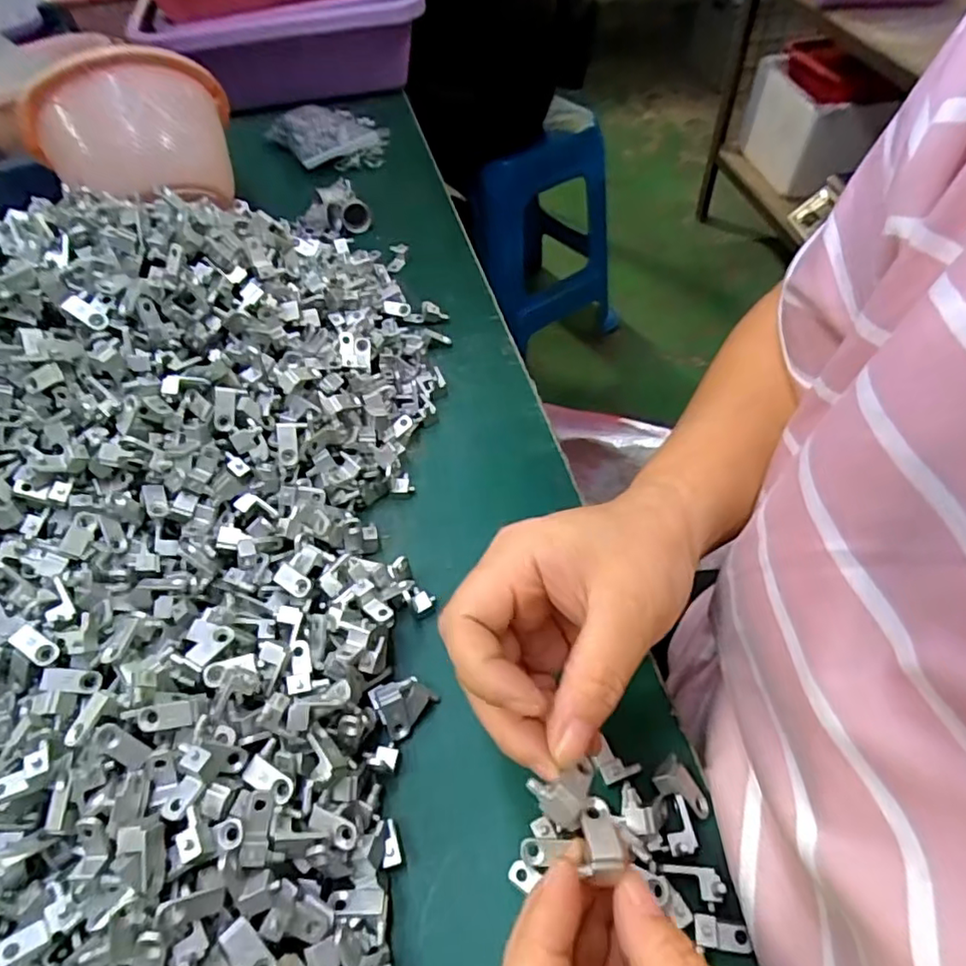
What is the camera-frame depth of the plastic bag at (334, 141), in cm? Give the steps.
Opposite edges: (265, 138), (388, 138)
True size across the view ~ 11.8 cm
Size in the image = 388 - 265 = 123 px
Focal length ~ 620 px
Distance from the camera = focal length * true size / size in the image = 620 * 11.8 / 123 = 59.5 cm
